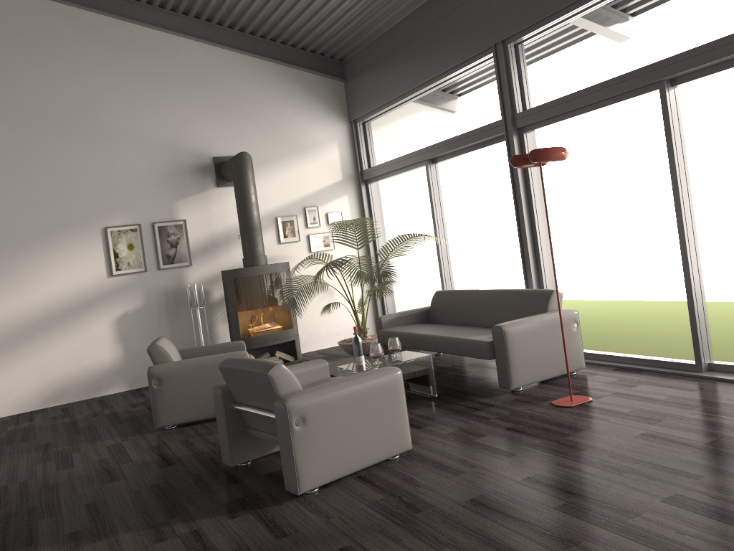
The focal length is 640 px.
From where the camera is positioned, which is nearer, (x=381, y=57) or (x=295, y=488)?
(x=295, y=488)

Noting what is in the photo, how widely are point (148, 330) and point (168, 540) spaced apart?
4.80 metres

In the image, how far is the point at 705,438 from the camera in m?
3.46

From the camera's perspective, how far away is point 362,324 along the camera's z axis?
774cm

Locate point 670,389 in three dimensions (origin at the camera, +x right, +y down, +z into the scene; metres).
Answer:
(2.14, 0.98, 4.47)

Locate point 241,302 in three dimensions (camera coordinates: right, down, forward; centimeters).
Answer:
(-147, 60, 743)

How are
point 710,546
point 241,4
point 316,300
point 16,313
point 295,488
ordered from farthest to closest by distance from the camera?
point 316,300 > point 241,4 > point 16,313 > point 295,488 > point 710,546

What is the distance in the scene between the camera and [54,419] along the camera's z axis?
634 cm

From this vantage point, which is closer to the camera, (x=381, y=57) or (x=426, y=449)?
(x=426, y=449)

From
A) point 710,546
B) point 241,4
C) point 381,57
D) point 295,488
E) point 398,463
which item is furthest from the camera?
point 381,57

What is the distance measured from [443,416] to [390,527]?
1.74 meters

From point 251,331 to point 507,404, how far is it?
149 inches

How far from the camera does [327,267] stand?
7050mm

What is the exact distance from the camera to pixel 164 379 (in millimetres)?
5251

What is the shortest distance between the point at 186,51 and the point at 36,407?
4554mm

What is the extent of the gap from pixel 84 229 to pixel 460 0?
4880 mm

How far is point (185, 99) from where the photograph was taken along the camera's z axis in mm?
7929

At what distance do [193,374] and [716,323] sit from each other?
17.3 ft

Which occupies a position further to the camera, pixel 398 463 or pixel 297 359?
pixel 297 359

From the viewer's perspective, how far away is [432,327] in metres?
6.25

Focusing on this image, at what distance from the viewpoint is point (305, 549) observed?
9.17ft

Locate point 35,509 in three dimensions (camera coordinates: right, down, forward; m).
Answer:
(-1.97, 1.54, 3.77)

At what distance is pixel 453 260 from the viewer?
31.8ft
